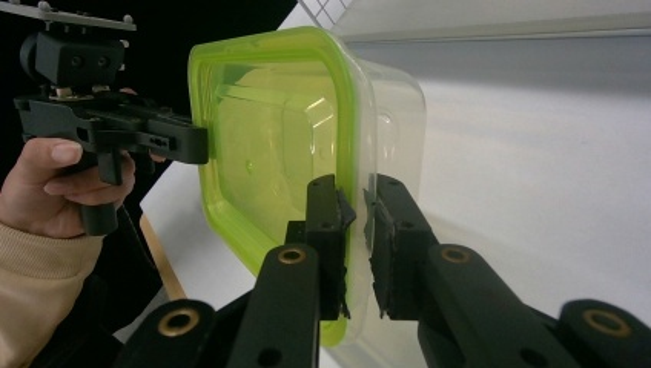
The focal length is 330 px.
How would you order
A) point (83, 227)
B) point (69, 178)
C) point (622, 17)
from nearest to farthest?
point (622, 17)
point (69, 178)
point (83, 227)

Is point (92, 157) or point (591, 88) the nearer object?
point (591, 88)

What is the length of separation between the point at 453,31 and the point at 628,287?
0.656ft

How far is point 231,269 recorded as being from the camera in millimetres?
283

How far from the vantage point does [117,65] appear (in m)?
0.251

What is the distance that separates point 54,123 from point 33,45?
5.8cm

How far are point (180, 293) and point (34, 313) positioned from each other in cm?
13.1

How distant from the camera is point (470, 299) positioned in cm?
5.5

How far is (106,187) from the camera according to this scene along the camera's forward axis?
0.266m

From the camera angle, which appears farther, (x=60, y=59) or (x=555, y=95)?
(x=60, y=59)

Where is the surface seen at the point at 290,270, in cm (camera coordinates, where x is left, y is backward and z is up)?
(0.7, -6.5, -1.7)

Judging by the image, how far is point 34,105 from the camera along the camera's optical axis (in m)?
0.226

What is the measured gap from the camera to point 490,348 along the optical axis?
0.044 meters

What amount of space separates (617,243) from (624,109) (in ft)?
0.227

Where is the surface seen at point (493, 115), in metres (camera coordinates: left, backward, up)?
(-0.103, -0.203, 0.042)

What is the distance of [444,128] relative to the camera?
222mm

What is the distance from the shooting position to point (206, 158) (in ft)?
0.748
